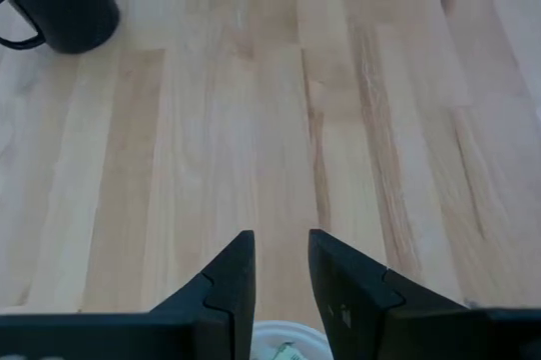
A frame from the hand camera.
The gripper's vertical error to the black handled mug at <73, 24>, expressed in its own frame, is 3.8 inches up.
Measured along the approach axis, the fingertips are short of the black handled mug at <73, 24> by 10.2 inches.
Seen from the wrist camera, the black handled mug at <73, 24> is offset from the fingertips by 7.3 inches to the left.
